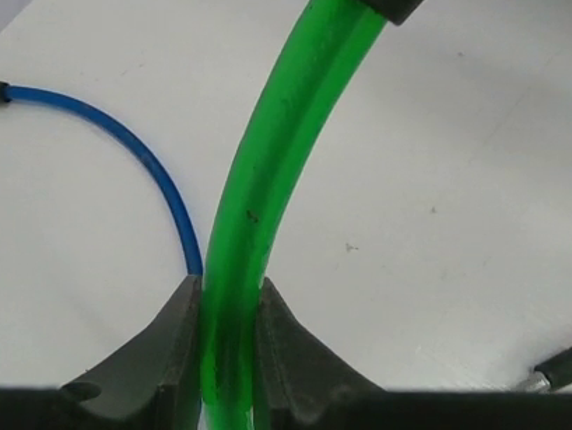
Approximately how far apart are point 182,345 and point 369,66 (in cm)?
37.3

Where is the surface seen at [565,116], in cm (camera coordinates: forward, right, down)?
(38.3, 18.9, -6.6)

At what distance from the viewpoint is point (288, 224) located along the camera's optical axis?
0.390 metres

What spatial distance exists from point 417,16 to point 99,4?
0.303 metres

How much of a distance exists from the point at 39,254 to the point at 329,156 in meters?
0.242

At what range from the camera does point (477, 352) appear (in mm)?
334

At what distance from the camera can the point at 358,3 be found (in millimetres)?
81

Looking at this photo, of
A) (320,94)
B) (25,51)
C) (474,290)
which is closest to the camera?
(320,94)

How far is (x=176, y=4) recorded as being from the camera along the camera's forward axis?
0.500 meters

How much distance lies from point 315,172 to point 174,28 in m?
0.205

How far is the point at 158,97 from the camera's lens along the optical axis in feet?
1.511

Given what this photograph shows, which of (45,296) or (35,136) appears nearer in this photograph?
(45,296)

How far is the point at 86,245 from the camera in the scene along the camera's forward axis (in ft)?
1.365

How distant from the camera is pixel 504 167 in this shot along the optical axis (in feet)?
1.236

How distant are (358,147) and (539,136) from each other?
0.120 m

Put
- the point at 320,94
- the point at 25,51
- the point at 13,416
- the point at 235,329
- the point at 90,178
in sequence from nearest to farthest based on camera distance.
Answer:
1. the point at 13,416
2. the point at 320,94
3. the point at 235,329
4. the point at 90,178
5. the point at 25,51

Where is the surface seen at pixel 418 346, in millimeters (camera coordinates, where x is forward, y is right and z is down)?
(341, 81, 81)

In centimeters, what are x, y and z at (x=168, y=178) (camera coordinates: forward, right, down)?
(41.7, -9.2, -2.8)

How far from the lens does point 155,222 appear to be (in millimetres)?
412

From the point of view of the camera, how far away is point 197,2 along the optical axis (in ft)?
1.626

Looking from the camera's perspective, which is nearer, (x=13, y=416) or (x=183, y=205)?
(x=13, y=416)

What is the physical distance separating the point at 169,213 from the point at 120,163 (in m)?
0.069

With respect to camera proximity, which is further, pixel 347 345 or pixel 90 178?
pixel 90 178
